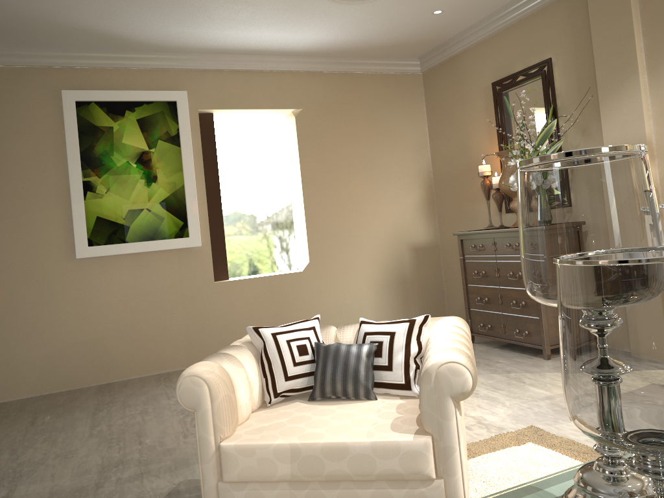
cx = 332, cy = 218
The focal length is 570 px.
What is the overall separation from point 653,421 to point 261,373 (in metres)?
1.35

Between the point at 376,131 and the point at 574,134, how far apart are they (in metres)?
1.78

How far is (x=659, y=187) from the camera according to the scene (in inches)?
125

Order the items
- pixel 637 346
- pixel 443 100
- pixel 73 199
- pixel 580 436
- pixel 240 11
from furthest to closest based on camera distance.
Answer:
1. pixel 443 100
2. pixel 73 199
3. pixel 240 11
4. pixel 580 436
5. pixel 637 346

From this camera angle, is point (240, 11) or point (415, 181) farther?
point (415, 181)

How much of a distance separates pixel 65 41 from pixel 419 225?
315cm

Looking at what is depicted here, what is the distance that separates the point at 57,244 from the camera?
398 cm

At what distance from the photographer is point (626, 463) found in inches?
34.3

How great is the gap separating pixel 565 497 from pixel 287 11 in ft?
11.0

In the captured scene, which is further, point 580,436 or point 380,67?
point 380,67

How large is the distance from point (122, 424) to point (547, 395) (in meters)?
2.17

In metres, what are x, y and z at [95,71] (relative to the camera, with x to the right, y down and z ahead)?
(-1.71, -1.06, 4.15)

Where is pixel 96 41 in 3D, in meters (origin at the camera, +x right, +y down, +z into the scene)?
(-1.62, -1.22, 3.96)

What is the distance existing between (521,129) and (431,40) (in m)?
1.55

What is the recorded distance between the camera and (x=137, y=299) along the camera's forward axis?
13.7ft

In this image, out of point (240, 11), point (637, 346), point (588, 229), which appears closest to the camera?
point (637, 346)

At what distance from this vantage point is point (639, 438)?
0.77 m

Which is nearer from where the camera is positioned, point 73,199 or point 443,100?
point 73,199

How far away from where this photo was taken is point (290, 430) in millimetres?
1618

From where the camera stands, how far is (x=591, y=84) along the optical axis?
355 centimetres

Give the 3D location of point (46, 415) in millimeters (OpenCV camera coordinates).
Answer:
(-1670, 1152, 3357)

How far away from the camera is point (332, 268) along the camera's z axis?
15.7 ft

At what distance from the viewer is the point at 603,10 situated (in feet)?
11.0
